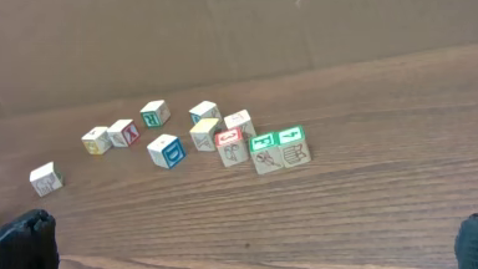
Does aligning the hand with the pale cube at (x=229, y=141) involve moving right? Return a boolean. false
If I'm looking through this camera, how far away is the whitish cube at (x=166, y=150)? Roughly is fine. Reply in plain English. Along the camera's viewing axis, the whitish cube at (x=166, y=150) is 503 mm out.
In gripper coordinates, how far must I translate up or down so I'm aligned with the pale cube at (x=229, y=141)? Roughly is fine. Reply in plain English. For the arm to point straight at the pale cube at (x=229, y=141), its up/down shift in the tool frame is 181 mm down.
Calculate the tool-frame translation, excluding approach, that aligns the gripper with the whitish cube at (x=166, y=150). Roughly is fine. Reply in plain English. The alignment correction needed for the whitish cube at (x=166, y=150) in gripper coordinates is 128 mm to the left and 211 mm down.
